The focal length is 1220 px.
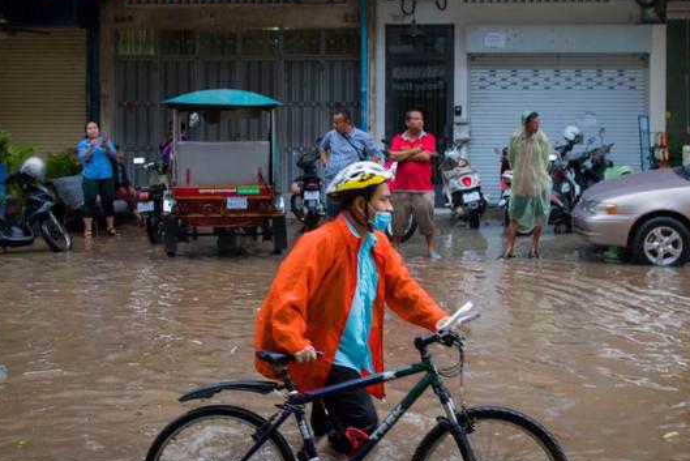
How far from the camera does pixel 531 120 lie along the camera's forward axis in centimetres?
1302

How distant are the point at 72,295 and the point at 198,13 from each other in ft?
28.8

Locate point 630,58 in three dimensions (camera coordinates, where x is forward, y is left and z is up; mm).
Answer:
(18346, -4301, 2593)

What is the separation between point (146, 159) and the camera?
19.1m

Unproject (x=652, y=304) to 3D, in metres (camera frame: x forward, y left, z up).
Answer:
(10.22, -2.59, -0.63)

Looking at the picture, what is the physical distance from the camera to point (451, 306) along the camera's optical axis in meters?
10.2

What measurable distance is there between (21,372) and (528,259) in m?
7.11

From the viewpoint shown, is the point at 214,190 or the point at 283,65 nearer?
the point at 214,190

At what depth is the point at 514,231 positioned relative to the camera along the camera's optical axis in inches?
528

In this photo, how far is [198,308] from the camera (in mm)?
10158

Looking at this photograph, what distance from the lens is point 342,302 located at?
17.3 feet

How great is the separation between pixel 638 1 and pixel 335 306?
14026 millimetres

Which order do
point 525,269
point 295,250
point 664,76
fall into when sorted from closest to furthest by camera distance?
1. point 295,250
2. point 525,269
3. point 664,76

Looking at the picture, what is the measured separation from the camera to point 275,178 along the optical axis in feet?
47.8

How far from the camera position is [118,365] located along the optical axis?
7.91 m

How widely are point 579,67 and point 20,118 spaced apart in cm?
882

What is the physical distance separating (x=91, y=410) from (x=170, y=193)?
7.57 m

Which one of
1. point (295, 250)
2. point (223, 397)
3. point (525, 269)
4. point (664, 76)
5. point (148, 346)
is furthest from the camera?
point (664, 76)

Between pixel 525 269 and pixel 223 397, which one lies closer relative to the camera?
pixel 223 397

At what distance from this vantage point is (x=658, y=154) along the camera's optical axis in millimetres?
17443

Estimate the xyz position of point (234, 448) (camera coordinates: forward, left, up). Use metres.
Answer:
(5.27, 0.48, -0.94)

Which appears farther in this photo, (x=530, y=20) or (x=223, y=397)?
(x=530, y=20)

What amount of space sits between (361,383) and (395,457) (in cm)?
84
